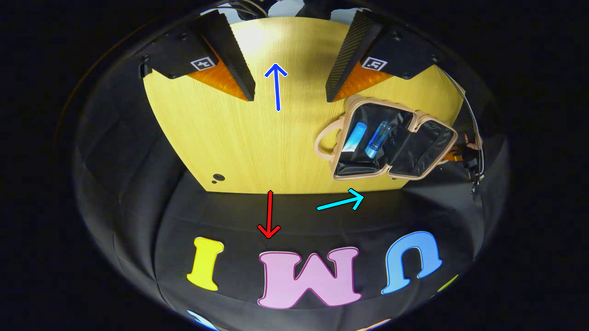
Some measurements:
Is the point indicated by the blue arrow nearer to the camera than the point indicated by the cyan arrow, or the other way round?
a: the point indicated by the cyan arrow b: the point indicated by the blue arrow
b
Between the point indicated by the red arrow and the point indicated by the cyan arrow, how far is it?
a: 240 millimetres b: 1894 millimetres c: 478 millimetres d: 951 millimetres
c
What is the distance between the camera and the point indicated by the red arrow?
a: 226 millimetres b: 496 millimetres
b
